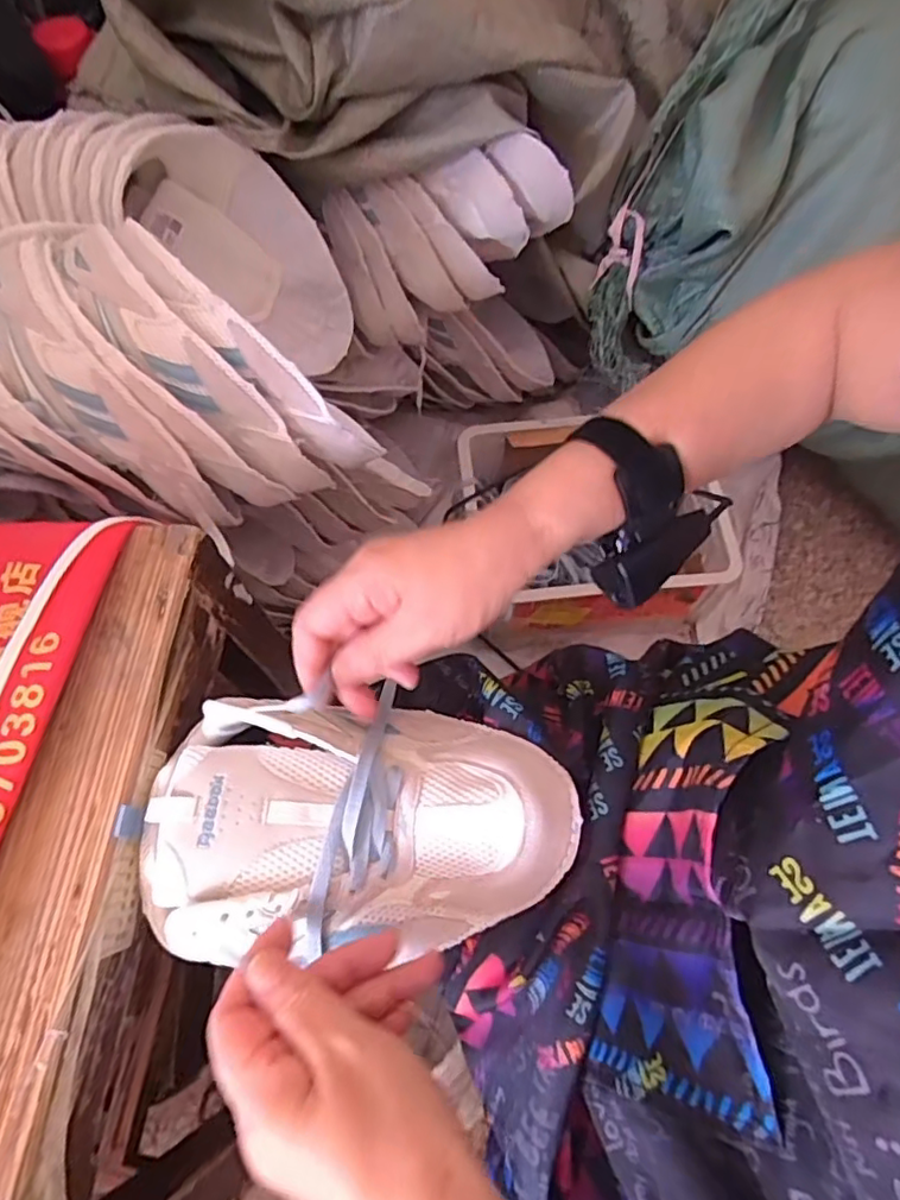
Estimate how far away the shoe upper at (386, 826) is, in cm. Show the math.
Edges: (141, 835), (580, 812)
Real span ≈ 23.2 cm
Span in pixels = √((580 − 141)² + (835 − 812)²) = 440 px
Focal length ≈ 670 px
Depth = focal length × real span ÷ span in pixels = 670 × 23.2 ÷ 440 = 35.3 cm
